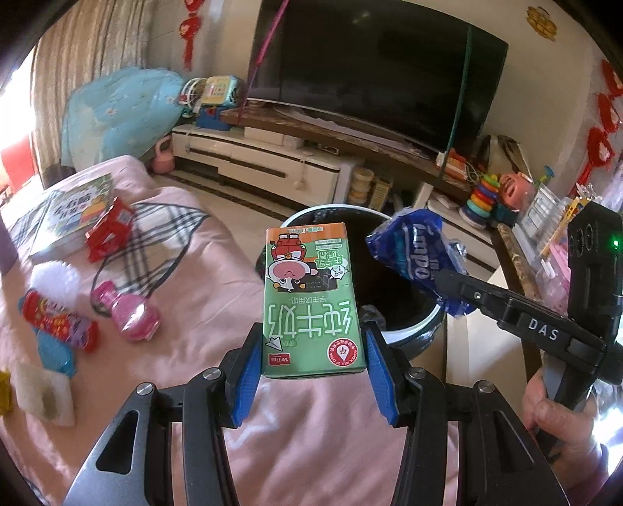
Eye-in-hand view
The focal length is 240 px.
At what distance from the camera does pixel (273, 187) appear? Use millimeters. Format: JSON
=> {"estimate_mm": 1059}
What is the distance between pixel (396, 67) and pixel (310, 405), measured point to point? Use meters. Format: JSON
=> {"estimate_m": 1.090}
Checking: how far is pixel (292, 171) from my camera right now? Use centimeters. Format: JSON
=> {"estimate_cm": 96.8}
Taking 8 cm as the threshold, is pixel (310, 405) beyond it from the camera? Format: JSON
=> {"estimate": true}
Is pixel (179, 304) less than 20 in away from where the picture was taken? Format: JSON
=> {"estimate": true}
